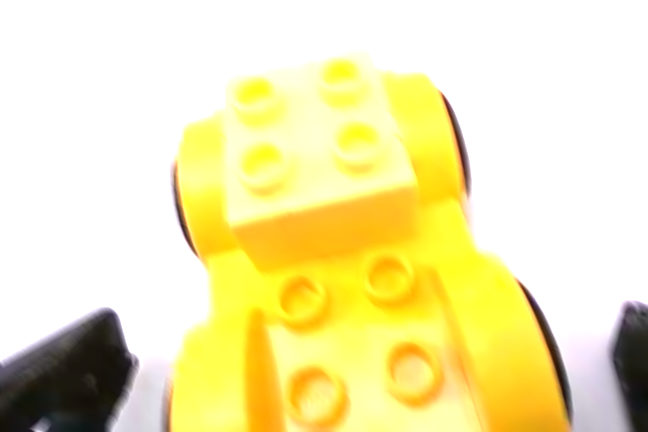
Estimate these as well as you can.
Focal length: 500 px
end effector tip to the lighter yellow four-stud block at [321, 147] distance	0.037 m.
